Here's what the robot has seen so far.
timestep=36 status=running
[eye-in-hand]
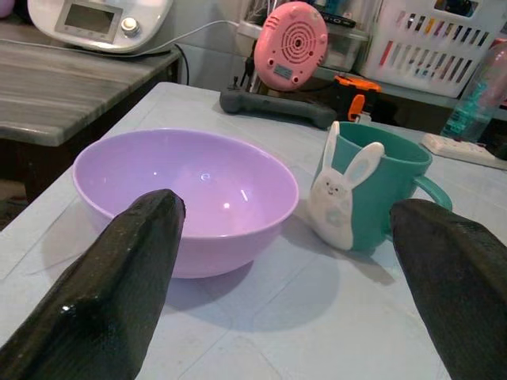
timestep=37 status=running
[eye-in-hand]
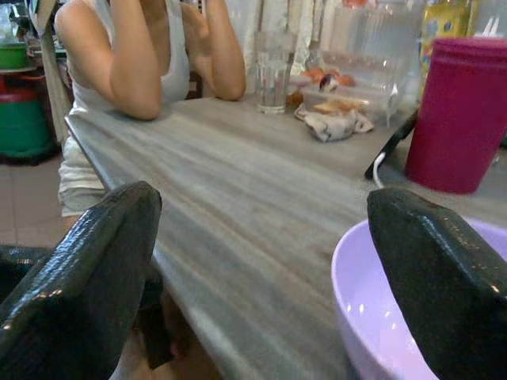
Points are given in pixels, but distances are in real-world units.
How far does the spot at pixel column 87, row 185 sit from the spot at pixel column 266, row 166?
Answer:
56.0 cm
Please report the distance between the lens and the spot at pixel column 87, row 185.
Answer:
78.4 cm
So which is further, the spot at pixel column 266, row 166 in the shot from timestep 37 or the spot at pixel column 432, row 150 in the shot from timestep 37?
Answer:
the spot at pixel column 266, row 166 in the shot from timestep 37
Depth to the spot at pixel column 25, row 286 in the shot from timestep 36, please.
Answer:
19.1 cm
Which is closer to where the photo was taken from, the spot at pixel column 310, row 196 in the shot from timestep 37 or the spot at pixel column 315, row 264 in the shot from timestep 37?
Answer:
the spot at pixel column 315, row 264 in the shot from timestep 37
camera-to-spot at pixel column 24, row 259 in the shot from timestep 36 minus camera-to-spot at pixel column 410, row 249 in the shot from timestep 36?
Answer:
11.8 cm
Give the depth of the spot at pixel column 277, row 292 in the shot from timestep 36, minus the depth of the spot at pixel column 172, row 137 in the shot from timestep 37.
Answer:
-28.2 cm
